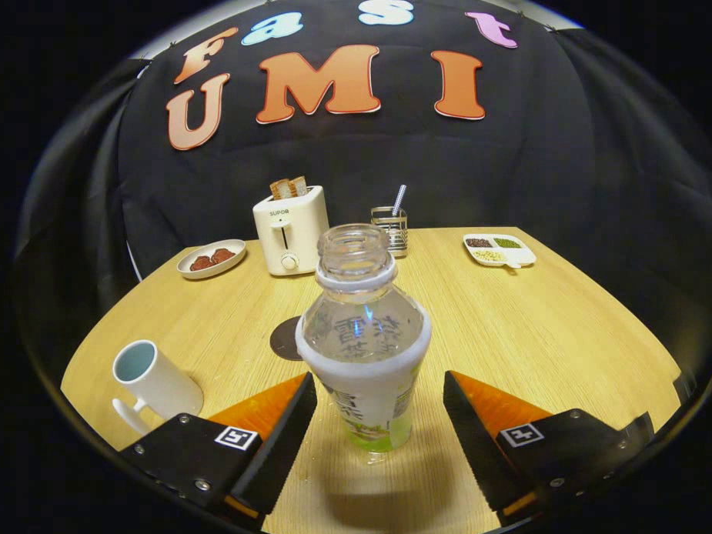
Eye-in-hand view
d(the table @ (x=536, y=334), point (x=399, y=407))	10.0 inches.
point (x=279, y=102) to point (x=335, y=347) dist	29.7 inches.
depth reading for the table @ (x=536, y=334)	10.1 inches.
